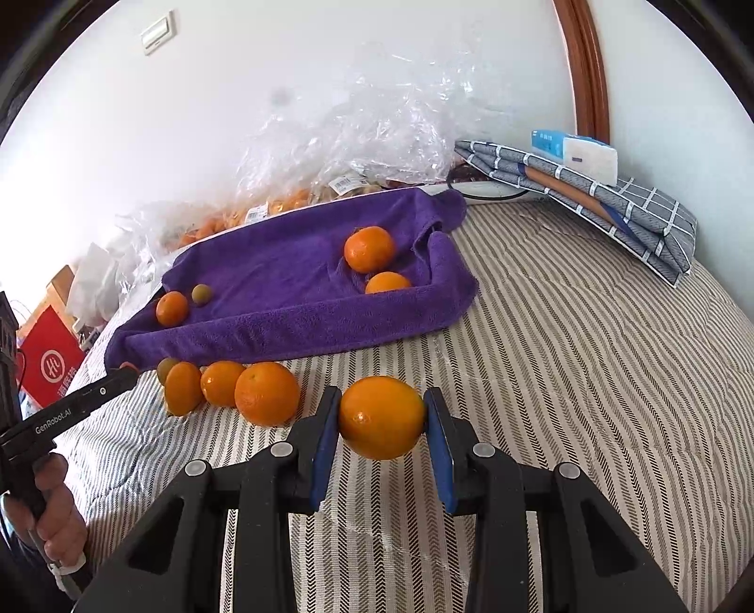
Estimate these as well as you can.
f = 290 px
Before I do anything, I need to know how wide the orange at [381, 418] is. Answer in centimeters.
Around 3 centimeters

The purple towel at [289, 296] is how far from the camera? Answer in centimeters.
Around 25 centimeters

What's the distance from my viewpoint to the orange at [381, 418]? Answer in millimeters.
Around 101 millimeters

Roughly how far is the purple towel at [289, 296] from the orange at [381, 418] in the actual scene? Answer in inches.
Around 7 inches

